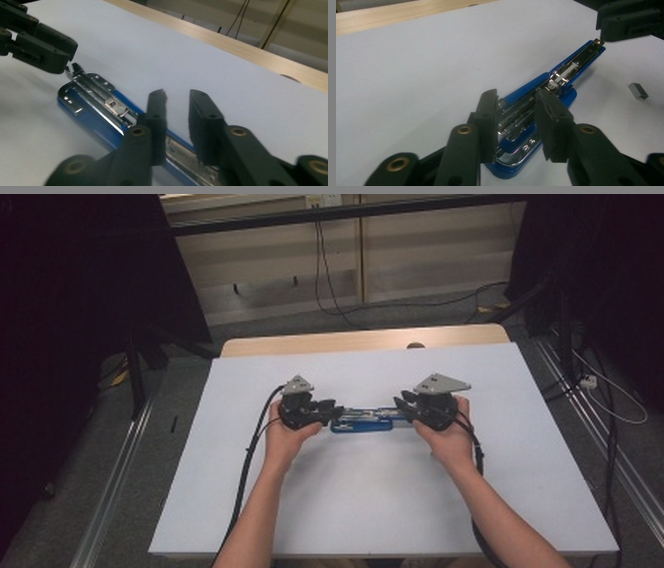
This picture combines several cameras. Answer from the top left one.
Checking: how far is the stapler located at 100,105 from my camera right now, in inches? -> Estimated at 6.7 inches.
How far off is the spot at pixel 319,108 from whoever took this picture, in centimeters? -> The depth is 22.9 centimeters.
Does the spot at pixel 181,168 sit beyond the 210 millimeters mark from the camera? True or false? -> false
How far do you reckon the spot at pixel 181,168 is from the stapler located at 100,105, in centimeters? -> My estimate is 9.7 centimeters.
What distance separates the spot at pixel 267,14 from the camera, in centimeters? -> Its depth is about 115.8 centimeters.
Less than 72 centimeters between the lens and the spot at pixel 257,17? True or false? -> false
